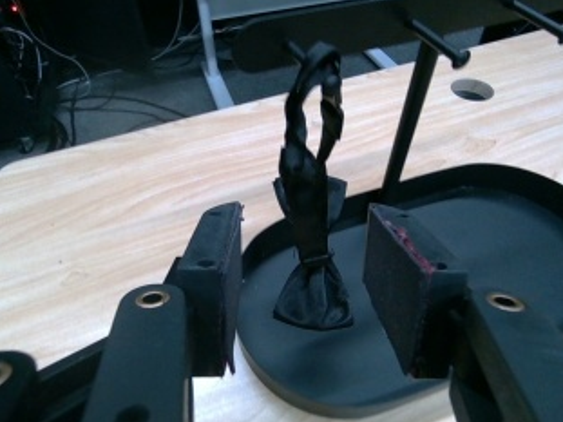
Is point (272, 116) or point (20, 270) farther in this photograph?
point (272, 116)

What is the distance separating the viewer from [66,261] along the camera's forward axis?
32.6 cm

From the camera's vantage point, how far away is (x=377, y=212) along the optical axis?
3.88 inches

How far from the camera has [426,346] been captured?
7.8 cm

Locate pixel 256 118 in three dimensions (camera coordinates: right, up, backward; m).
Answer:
(-0.030, 0.107, -0.455)

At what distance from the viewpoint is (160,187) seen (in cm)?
38.3

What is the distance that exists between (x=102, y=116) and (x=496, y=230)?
59.14 inches

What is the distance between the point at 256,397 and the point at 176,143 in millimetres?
277

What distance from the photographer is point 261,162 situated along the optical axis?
0.405 m

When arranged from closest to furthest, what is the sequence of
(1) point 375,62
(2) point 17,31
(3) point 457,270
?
1. (3) point 457,270
2. (2) point 17,31
3. (1) point 375,62

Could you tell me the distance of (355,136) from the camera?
431 mm

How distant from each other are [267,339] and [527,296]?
199 mm

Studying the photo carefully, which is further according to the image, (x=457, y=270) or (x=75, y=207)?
(x=75, y=207)

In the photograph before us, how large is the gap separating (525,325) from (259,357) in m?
0.231

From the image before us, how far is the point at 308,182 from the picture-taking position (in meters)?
0.172

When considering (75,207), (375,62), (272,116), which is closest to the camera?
(75,207)

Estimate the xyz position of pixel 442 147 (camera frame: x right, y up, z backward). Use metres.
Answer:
(0.168, 0.066, -0.417)

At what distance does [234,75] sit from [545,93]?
140.5cm

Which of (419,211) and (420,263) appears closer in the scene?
(420,263)

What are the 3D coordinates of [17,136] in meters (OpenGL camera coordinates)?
(-0.913, 0.257, -1.316)

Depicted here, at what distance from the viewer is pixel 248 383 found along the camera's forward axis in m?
0.262

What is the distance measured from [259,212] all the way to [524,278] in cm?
22.0

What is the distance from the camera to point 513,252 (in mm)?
325
